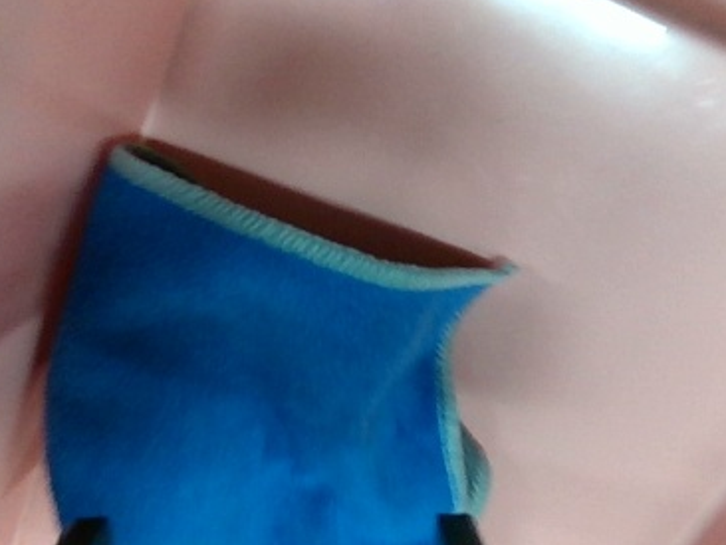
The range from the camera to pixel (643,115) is 20.8 centimeters.
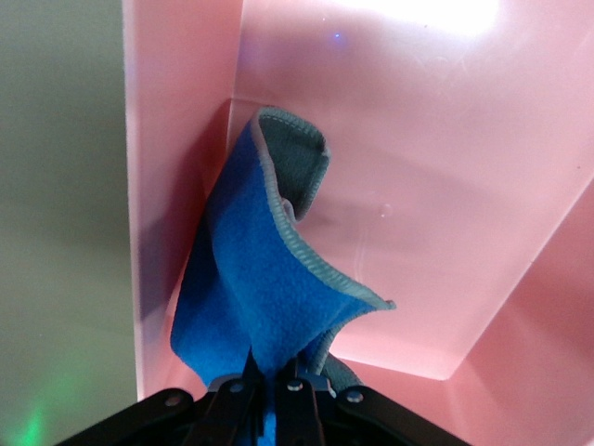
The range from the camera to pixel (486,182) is 21.9 centimeters.
